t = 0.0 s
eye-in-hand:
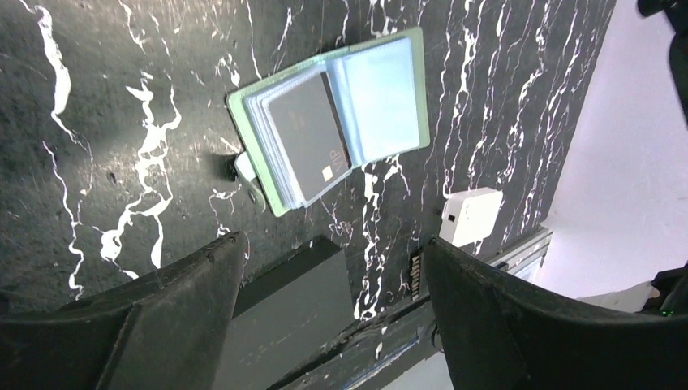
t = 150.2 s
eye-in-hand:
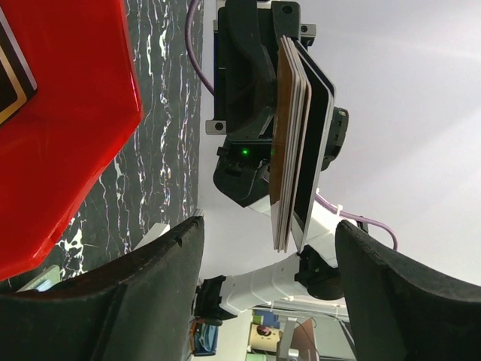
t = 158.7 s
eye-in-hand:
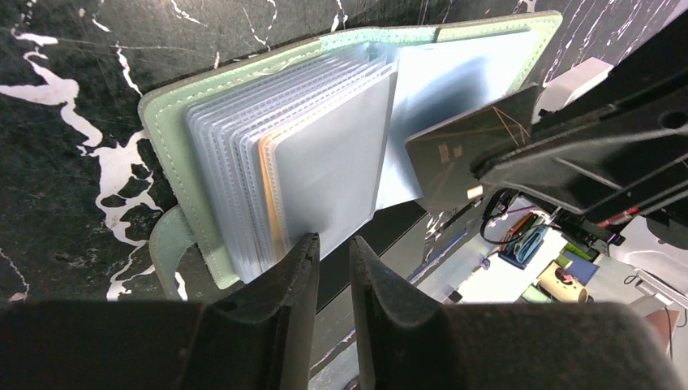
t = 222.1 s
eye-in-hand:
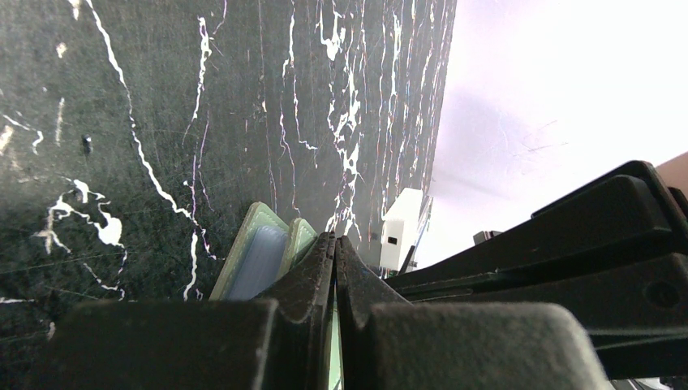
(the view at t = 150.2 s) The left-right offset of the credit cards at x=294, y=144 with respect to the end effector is 0.4 inches to the right.
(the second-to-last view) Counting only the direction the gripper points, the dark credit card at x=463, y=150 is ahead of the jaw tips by 1.5 inches.
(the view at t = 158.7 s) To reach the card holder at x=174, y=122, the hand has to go left.
